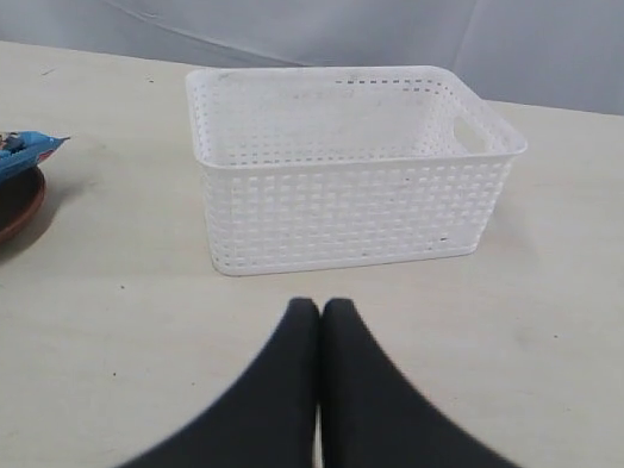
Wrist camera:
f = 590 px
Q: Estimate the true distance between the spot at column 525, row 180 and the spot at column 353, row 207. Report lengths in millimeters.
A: 232
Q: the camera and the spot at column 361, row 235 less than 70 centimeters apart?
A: yep
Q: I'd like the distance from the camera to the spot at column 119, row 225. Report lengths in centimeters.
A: 42.8
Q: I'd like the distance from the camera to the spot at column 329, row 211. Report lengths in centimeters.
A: 37.3
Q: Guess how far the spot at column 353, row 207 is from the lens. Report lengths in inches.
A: 14.8
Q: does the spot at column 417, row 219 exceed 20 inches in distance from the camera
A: nope
